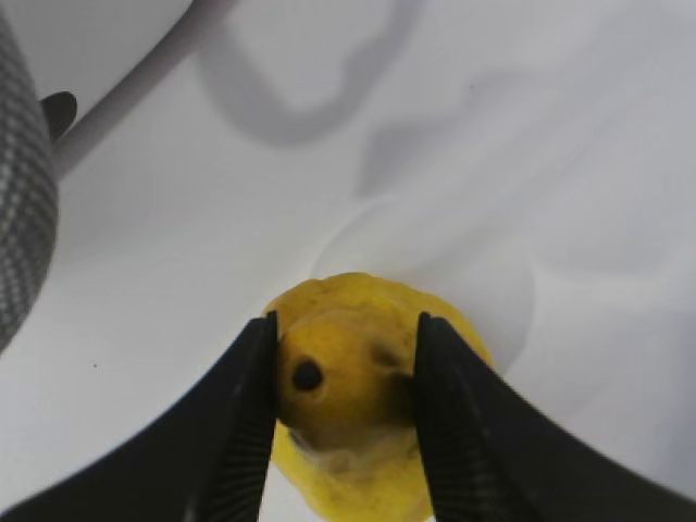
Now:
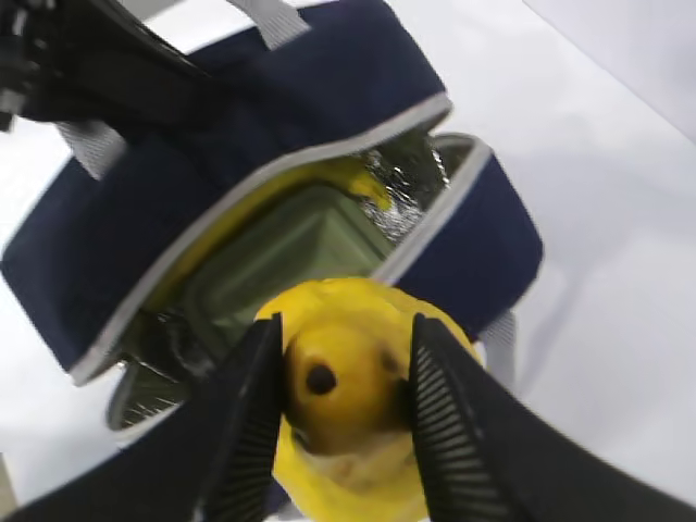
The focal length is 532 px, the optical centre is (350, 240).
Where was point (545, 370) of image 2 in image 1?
[480, 223]
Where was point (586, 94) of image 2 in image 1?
out of view
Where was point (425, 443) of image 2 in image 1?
on the gripper
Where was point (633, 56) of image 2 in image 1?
out of view
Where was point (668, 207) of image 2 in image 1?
out of view
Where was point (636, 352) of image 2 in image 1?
[654, 174]
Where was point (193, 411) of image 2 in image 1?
on the gripper
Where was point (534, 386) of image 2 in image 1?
[459, 255]
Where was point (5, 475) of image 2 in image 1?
out of view
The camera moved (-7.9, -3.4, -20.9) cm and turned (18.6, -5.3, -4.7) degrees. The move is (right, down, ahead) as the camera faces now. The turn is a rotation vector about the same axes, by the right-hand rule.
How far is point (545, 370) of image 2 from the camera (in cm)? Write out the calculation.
In image 1: (480, 223)
Lens distortion: small
With the camera's turn undone = (480, 223) rotated by (-18.6, 5.3, 4.7) degrees = (535, 416)
Parallax in y = 416 - 370 = 46 px
Pixels from centre = 416 - 240 = 176 px
Depth = (focal length * move down - pixels from centre * move ahead) / parallax = (532 * (-3.4) - 176 * (-20.9)) / 46 = (-1808.8 - (-3678.4)) / 46 = 1869.6 / 46 = 40.6 cm
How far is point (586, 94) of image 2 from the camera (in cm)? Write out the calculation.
In image 1: out of view, so can't triangulate
Depth by eye ≈ 49.3 cm
